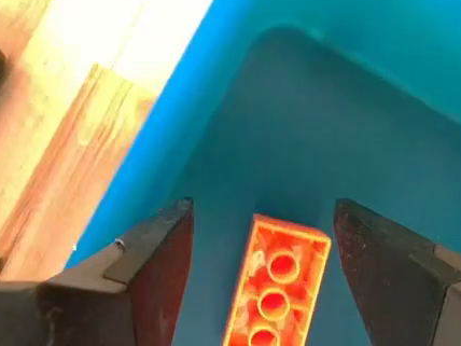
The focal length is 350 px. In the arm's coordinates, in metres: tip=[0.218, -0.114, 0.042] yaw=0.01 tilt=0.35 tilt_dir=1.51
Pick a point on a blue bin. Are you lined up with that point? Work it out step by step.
Blue bin: at (366, 88)
Where the gripper would land: (256, 195)
Gap right in the picture ~ 0.054 m
Gap up in the picture ~ 0.050 m
Picture right, in the arm's axes = (cos(yaw), sin(yaw)) = (cos(0.01), sin(0.01)) = (1.000, 0.010)
Picture up, in the arm's axes = (-sin(yaw), cos(yaw)) = (-0.010, 1.000)
Move = gap right * picture right + gap up * picture up = 0.054 * (1.000, 0.010) + 0.050 * (-0.010, 1.000) = (0.053, 0.051) m
Target = tip + move = (0.218, -0.114) + (0.053, 0.051) = (0.271, -0.063) m
Length of the move = sqrt(0.053**2 + 0.051**2) = 0.074 m
Lined up (within 0.02 m)? 0.074 >= 0.02, so no
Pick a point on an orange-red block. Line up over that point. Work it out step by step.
Orange-red block: at (287, 250)
Where the gripper would land: (256, 195)
Gap right in the picture ~ 0.011 m
Gap up in the picture ~ -0.020 m
Picture right, in the arm's axes = (cos(yaw), sin(yaw)) = (cos(0.01), sin(0.01)) = (1.000, 0.010)
Picture up, in the arm's axes = (-sin(yaw), cos(yaw)) = (-0.010, 1.000)
Move = gap right * picture right + gap up * picture up = 0.011 * (1.000, 0.010) + (-0.020) * (-0.010, 1.000) = (0.011, -0.020) m
Target = tip + move = (0.218, -0.114) + (0.011, -0.020) = (0.229, -0.134) m
Length of the move = sqrt(0.011**2 + (-0.020)**2) = 0.023 m
Lined up before moving (within 0.02 m)? 0.023 >= 0.02, so no
